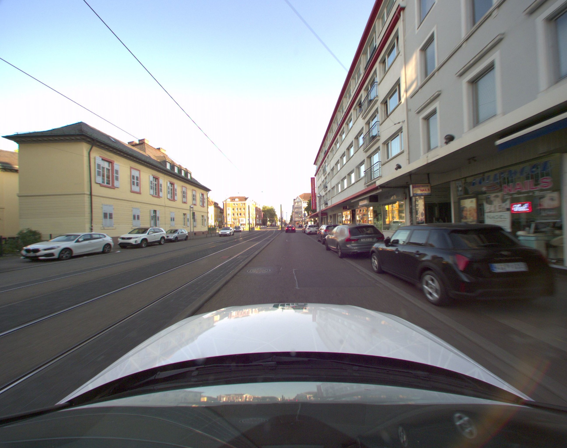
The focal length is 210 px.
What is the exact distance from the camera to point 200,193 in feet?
129

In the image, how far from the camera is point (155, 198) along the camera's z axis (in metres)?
26.2

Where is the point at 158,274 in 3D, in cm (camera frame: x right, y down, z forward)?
(-406, 160, 669)

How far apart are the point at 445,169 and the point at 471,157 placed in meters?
1.58

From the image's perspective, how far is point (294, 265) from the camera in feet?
26.2

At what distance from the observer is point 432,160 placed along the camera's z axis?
6.98 m

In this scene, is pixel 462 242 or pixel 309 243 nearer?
pixel 462 242

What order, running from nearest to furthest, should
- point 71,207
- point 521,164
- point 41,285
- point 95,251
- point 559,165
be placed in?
point 559,165
point 41,285
point 521,164
point 95,251
point 71,207

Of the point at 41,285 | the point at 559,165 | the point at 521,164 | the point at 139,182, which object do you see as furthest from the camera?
the point at 139,182

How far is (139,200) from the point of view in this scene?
23.3m

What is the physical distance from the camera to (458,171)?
813 cm

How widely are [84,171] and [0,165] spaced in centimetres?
1810

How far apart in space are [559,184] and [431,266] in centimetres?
451

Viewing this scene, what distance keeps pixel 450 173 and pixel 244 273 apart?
8910 millimetres

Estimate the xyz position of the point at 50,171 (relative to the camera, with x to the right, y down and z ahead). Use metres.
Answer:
(-19.24, -4.12, 17.20)

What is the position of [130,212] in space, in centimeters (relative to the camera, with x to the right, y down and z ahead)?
(-1630, -110, 2201)

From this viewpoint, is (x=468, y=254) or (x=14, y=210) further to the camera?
(x=14, y=210)

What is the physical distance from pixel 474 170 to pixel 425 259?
18.9 feet

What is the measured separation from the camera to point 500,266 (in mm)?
3315

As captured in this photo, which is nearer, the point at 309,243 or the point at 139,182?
the point at 309,243

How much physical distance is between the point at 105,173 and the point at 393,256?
80.0 ft

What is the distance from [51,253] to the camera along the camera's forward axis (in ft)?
36.9

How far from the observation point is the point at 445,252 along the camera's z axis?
11.9ft
